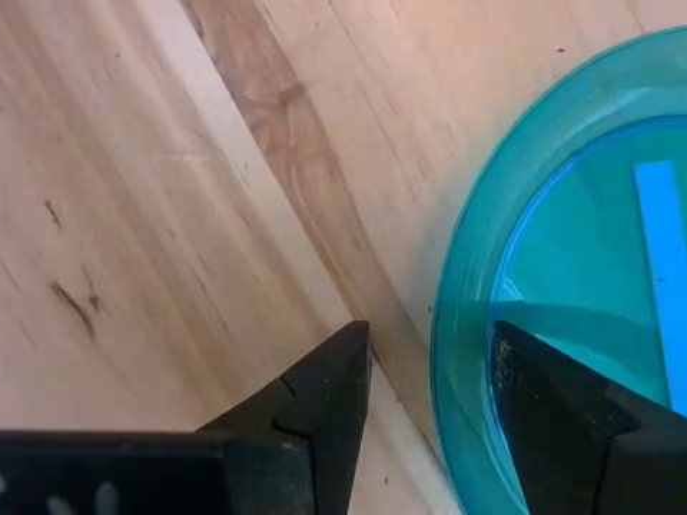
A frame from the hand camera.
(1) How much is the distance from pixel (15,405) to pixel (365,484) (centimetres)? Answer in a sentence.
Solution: The actual distance between pixel (15,405) and pixel (365,484) is close to 7.4 cm.
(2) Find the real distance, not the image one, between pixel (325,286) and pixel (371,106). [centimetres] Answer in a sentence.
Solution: The direct distance between pixel (325,286) and pixel (371,106) works out to 4.2 cm.
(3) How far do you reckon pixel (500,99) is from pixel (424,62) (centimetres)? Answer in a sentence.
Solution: The distance separating pixel (500,99) and pixel (424,62) is roughly 2.0 cm.
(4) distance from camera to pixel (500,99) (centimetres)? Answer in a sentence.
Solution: The camera sees pixel (500,99) at a depth of 10.7 cm.
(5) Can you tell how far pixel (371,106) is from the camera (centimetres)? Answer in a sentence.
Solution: The range from the camera to pixel (371,106) is 10.5 cm.
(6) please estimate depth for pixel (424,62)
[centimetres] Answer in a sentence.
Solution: The distance between the lens and pixel (424,62) is 10.6 cm.
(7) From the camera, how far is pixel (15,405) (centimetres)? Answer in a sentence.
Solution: In camera coordinates, pixel (15,405) has a depth of 9.9 cm.
